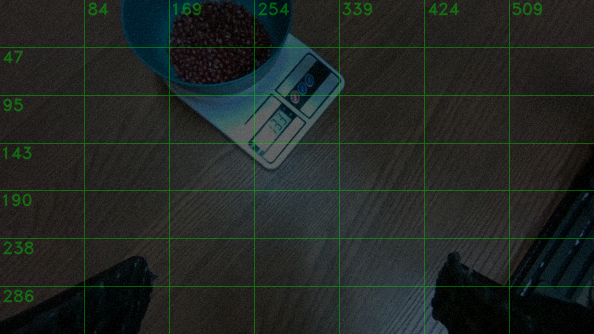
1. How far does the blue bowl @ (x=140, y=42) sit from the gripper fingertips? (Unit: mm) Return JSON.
{"value_mm": 302}
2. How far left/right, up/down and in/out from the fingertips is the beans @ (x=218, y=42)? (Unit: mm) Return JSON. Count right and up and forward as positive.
{"right_mm": -90, "up_mm": 50, "forward_mm": 294}
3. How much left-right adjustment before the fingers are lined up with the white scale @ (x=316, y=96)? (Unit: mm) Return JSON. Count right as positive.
{"right_mm": 22}
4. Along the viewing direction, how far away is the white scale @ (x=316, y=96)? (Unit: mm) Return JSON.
{"value_mm": 375}
